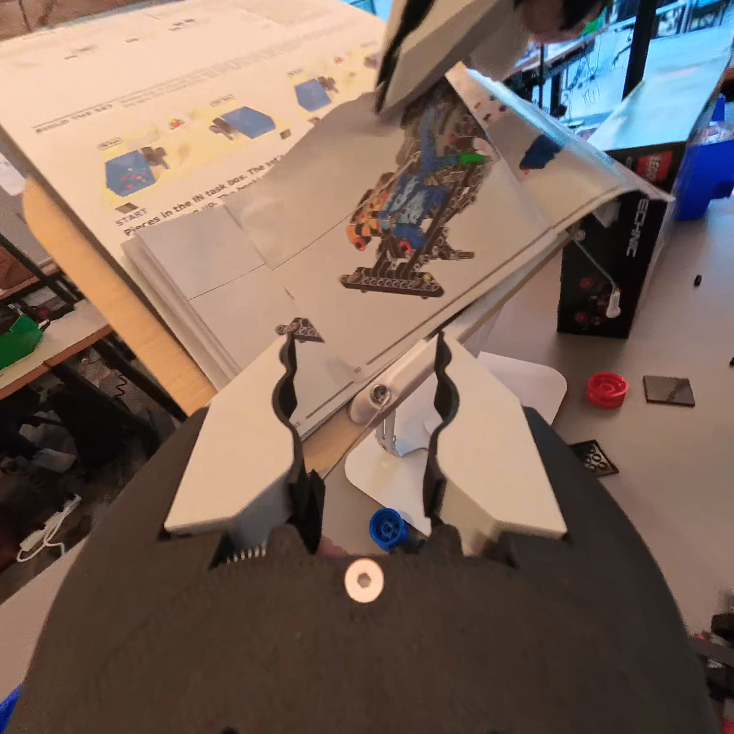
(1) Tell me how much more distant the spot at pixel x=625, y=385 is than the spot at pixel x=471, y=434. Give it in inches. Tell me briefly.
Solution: Around 8.2 inches, I think.
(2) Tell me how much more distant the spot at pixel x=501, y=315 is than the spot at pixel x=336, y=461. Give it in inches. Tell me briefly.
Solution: Around 10.9 inches, I think.
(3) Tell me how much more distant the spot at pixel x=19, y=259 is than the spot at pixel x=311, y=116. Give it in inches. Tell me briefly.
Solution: Around 78.1 inches, I think.
